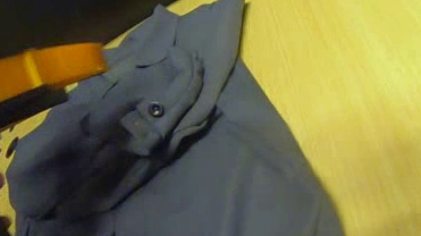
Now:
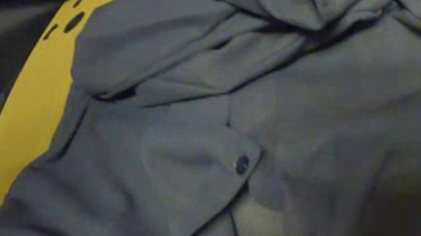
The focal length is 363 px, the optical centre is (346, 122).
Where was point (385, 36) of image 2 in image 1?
[213, 143]
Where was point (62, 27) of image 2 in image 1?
[5, 152]
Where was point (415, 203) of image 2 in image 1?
out of view
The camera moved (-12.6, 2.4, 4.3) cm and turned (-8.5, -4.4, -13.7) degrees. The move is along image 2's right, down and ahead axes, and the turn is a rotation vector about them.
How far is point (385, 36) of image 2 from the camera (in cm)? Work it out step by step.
Match in image 1: (213, 143)
Lens distortion: too large to triangulate
Estimated depth ~ 28.0 cm
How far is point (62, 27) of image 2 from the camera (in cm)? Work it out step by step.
Match in image 1: (5, 152)
Lens distortion: too large to triangulate
Estimated depth ~ 52.4 cm
